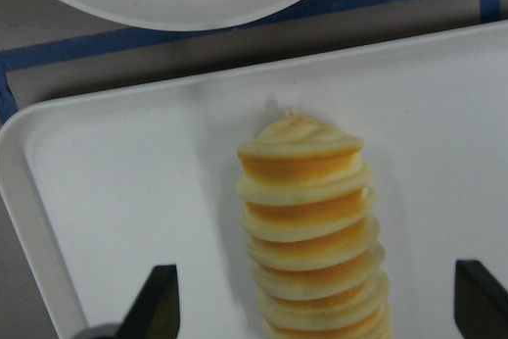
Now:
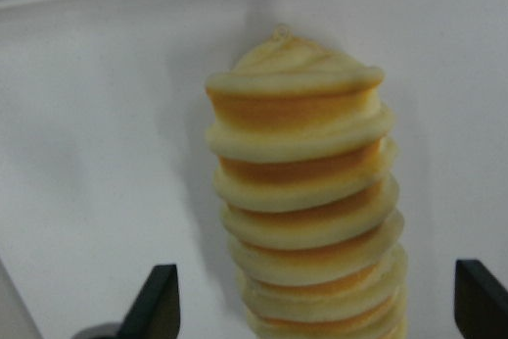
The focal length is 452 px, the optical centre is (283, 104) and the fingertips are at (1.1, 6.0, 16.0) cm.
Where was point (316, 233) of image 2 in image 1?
[317, 258]
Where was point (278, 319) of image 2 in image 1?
[290, 329]
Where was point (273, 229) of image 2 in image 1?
[286, 255]
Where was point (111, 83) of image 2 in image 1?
[168, 148]
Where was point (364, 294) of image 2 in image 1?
[355, 308]
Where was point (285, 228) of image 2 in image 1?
[294, 255]
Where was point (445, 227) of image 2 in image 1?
[420, 259]
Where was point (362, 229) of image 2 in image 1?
[351, 256]
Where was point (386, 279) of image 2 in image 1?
[372, 297]
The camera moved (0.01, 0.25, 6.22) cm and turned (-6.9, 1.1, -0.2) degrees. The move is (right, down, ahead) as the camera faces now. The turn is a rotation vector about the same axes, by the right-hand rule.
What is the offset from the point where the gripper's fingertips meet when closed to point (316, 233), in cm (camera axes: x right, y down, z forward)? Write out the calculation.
Same point in image 1: (317, 258)
Lens distortion: small
Corrected for the turn = (317, 258) rotated by (6.9, -1.1, 0.2) degrees = (307, 199)
Disparity in y = 199 - 233 = -34 px
Pixels from centre = 199 - 104 = 95 px
Depth = (focal length * move down - pixels from centre * move ahead) / disparity = (452 * 0.25 - 95 * 6.22) / (-34) = (113 - 590.9) / (-34) = -477.9 / (-34) = 14.1 cm
Right of the camera = (x - centre x) * depth / focal length = (316 - 283) * 14.1 / 452 = 1.0 cm
Down from the camera = (y - centre y) * depth / focal length = (233 - 104) * 14.1 / 452 = 4.0 cm
Offset = (right, down, depth) - fingertips = (1.0, 4.0, 14.1) - (1.1, 6.0, 16.0) = (-0.1, -2.0, -1.9) cm
If I closed now, would that point be between the fingertips? no
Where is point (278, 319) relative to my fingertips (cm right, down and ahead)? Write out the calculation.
Same point in image 1: (290, 329)
Lens distortion: small
Corrected for the turn = (290, 329) rotated by (6.9, -1.1, 0.2) degrees = (281, 265)
Disparity in y = 265 - 319 = -54 px
Pixels from centre = 265 - 104 = 161 px
Depth = (focal length * move down - pixels from centre * move ahead) / disparity = (452 * 0.25 - 161 * 6.22) / (-54) = (113 - 1001.42) / (-54) = -888.42 / (-54) = 16.5 cm
Right of the camera = (x - centre x) * depth / focal length = (278 - 283) * 16.5 / 452 = -0.2 cm
Down from the camera = (y - centre y) * depth / focal length = (319 - 104) * 16.5 / 452 = 7.8 cm
Offset = (right, down, depth) - fingertips = (-0.2, 7.8, 16.5) - (1.1, 6.0, 16.0) = (-1.3, 1.8, 0.5) cm
If I closed now, would that point be between the fingertips? no
